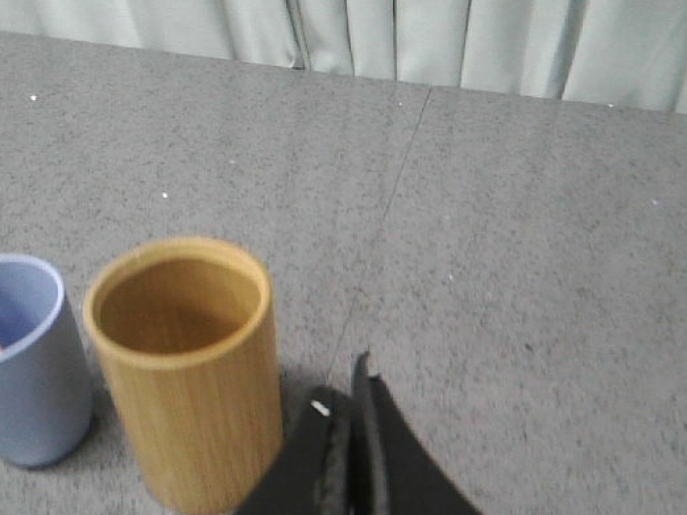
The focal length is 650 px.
distance camera the spot at pixel (x=202, y=368)
A rough figure will do. -> approx. 0.27 meters
distance camera the spot at pixel (x=339, y=81)
A rough figure will do. -> approx. 0.73 meters
distance camera the spot at pixel (x=284, y=306)
A rough figure will do. -> approx. 0.47 meters
distance camera the spot at pixel (x=323, y=436)
A rough figure will do. -> approx. 0.09 meters
distance camera the spot at pixel (x=580, y=88)
A rough figure will do. -> approx. 0.68 meters
distance camera the spot at pixel (x=335, y=128)
A rough figure will do. -> approx. 0.65 meters
Report the depth value at the spot at pixel (x=44, y=81). A rough figure will do. -> approx. 0.72 meters
